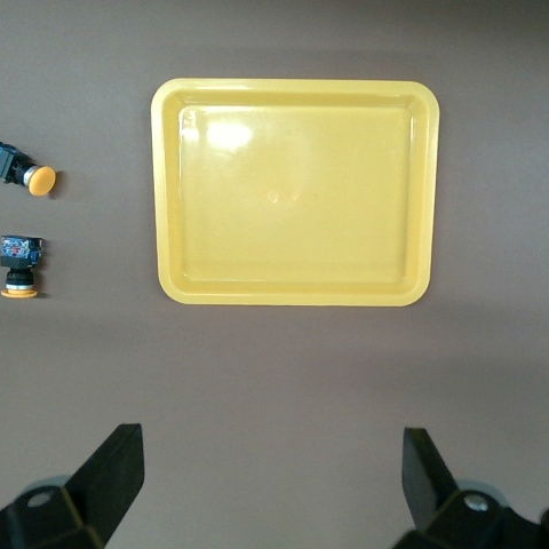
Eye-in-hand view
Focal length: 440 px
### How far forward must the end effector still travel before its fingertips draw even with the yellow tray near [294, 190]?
About 40.4 cm.

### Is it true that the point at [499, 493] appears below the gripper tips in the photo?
Yes.

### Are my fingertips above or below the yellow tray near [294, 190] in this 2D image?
Below.

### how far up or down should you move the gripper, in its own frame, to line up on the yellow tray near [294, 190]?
Up 12.1 cm.

